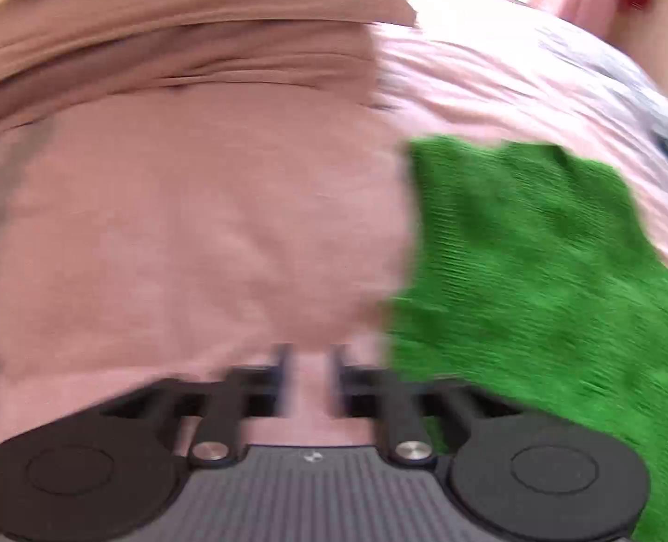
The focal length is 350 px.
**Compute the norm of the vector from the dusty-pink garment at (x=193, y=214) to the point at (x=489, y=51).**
54.6cm.

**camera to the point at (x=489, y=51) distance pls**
45.8cm.

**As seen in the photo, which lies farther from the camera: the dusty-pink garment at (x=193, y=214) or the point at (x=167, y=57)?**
The point at (x=167, y=57).

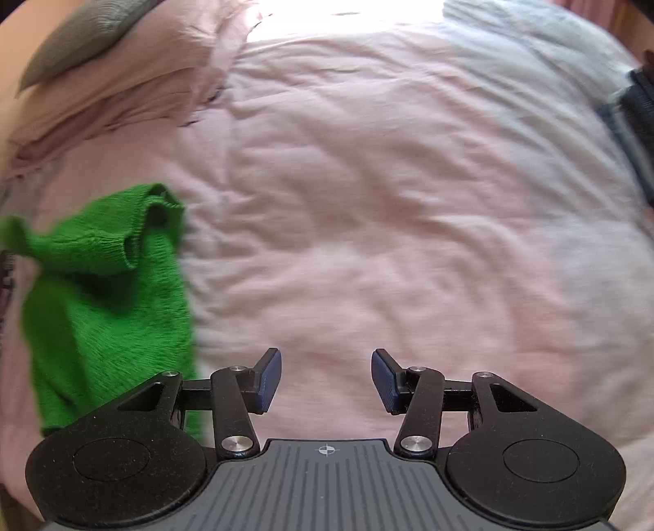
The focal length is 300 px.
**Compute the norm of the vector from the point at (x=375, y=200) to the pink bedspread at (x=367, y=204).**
1.0cm.

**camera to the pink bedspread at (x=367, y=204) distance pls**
32.3cm.

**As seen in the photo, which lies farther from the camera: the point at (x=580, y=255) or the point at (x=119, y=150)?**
The point at (x=119, y=150).

